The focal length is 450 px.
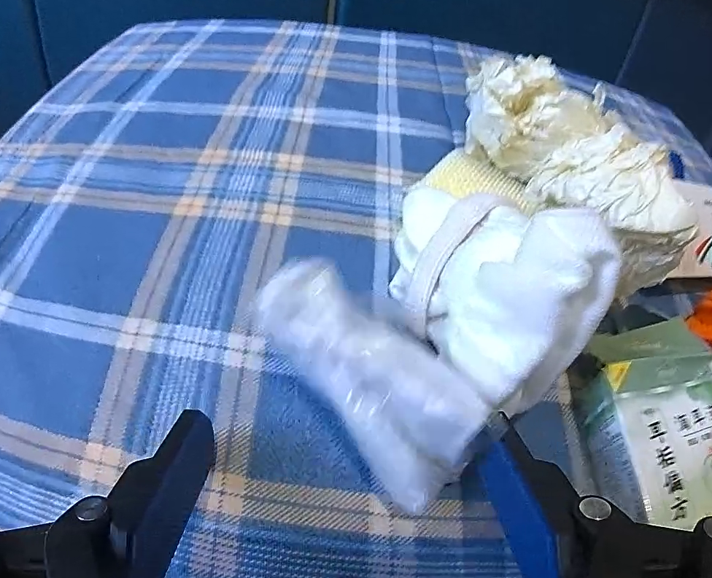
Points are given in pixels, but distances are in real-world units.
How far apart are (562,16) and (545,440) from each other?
2.027 ft

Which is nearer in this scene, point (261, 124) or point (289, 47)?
point (261, 124)

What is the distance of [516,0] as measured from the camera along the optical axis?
1.591 ft

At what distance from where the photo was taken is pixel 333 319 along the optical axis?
0.403 feet

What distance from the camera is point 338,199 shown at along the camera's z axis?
19.8 cm

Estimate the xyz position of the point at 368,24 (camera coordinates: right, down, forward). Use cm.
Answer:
(1.7, -33.4, 49.8)

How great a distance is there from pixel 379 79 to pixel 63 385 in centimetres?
26.3

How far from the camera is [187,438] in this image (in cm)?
9.6

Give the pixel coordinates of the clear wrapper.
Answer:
(365,377)

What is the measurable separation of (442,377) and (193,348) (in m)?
0.081

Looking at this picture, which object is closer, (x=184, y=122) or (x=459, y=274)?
(x=459, y=274)

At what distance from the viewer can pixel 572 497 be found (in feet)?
0.247

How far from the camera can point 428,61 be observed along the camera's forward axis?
0.318m

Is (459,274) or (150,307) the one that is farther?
(150,307)

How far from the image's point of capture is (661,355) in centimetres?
13.2

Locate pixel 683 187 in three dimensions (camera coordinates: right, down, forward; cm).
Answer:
(16.7, -5.2, 18.1)

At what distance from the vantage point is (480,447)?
105 millimetres

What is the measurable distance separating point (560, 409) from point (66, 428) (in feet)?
0.544
